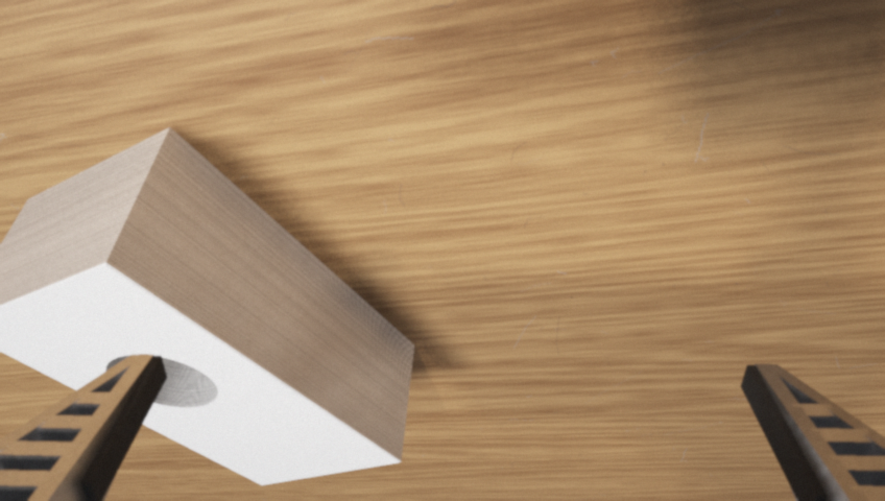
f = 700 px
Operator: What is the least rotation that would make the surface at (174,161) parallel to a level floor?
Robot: Around 90°
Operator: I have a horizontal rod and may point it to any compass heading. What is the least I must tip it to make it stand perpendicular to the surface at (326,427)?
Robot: Around 90°
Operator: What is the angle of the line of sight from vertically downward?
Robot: Around 51°
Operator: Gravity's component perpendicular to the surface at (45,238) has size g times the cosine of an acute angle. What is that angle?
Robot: Around 90°
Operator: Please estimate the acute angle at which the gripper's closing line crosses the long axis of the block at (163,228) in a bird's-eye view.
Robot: Around 59°
